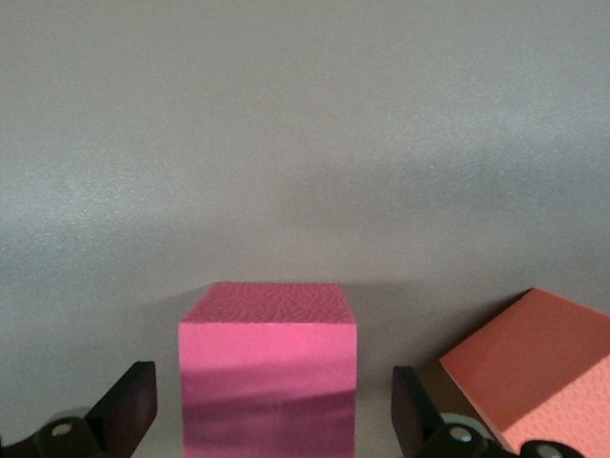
Does the orange block at pixel [547, 371] lie farther from the camera than point [160, 429]?
No
depth of the bright pink block at pixel [268, 379]
Tell me briefly.
The bright pink block at pixel [268, 379] sits about 134 mm away.
What's the distance from my viewpoint to point [518, 274]? Tell me briefly.
Somewhere near 195 mm.
What distance is point [494, 168] from the camera at? Tell me briefly.
190 mm.
Can you see whether point [556, 389] or point [555, 280] is farther from the camera? Tell me briefly.
Point [555, 280] is deeper.
How far off is point [342, 201] from whoever took this picture? Tell me briefly.
I'd estimate 189 mm.
